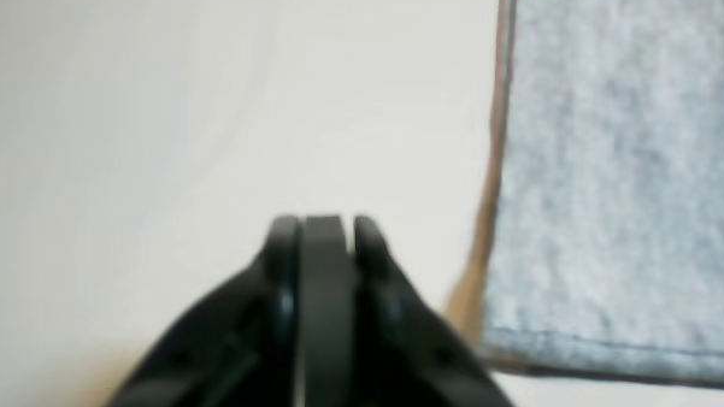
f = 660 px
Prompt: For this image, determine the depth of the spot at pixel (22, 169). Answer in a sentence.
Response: By my estimate, the spot at pixel (22, 169) is 9.0 inches from the camera.

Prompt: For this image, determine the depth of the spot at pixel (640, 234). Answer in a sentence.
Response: By my estimate, the spot at pixel (640, 234) is 6.4 inches from the camera.

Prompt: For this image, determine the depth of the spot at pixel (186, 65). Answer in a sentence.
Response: By my estimate, the spot at pixel (186, 65) is 9.0 inches from the camera.

